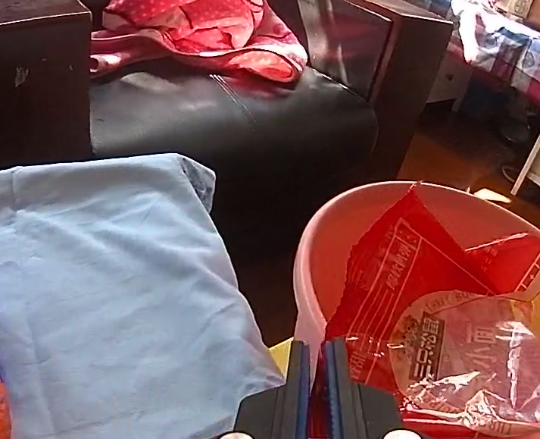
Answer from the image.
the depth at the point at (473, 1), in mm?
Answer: roughly 1448 millimetres
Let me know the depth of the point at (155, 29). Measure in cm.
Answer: roughly 79.9 centimetres
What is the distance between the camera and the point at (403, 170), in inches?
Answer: roughly 55.4 inches
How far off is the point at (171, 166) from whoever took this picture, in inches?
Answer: roughly 13.6 inches
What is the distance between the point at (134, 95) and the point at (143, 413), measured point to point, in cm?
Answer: roughly 60.5 centimetres
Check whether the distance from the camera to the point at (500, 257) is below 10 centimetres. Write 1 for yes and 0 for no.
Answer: 0
